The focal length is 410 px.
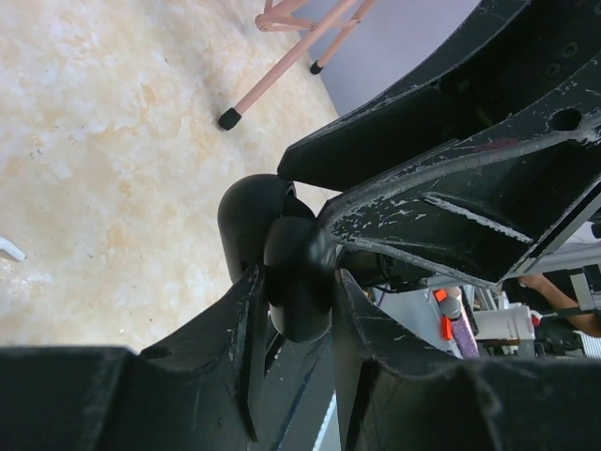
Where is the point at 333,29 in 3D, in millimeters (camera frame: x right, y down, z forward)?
(63, -371, 765)

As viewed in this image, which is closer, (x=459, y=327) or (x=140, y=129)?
(x=140, y=129)

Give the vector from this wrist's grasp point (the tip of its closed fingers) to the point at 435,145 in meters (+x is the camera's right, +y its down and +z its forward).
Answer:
(0.057, -0.053, 0.019)

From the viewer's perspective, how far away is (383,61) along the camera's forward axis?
2.521 ft

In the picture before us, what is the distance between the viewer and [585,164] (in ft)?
0.440

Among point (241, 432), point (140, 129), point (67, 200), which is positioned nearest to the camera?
point (241, 432)

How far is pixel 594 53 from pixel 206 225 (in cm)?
36.7

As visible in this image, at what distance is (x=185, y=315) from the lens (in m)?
0.385

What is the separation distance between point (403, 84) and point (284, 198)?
6.6cm

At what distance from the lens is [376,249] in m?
0.141

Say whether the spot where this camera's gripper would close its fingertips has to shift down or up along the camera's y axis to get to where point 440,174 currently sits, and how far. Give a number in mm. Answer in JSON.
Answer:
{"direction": "up", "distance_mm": 35}

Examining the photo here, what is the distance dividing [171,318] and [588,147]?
340mm

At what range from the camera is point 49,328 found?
0.938ft

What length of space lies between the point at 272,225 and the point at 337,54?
74.5 centimetres

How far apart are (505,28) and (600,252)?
0.788 m

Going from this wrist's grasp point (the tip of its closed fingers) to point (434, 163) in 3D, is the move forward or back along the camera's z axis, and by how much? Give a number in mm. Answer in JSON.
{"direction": "back", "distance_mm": 22}

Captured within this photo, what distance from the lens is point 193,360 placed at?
6.9 centimetres

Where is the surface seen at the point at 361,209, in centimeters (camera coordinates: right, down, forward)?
(1.9, -0.5, 12.7)

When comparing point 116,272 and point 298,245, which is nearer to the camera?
point 298,245

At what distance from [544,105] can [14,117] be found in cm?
34.3

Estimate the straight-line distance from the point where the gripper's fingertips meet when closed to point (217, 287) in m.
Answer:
0.295

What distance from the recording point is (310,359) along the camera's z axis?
52.1cm

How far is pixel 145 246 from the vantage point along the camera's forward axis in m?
0.368

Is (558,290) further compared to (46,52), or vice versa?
(558,290)

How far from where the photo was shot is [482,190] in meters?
0.142

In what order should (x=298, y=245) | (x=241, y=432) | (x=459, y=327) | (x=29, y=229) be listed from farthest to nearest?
(x=459, y=327) > (x=29, y=229) > (x=298, y=245) > (x=241, y=432)

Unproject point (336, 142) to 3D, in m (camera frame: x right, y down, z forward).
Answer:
(0.013, -0.031, 0.150)
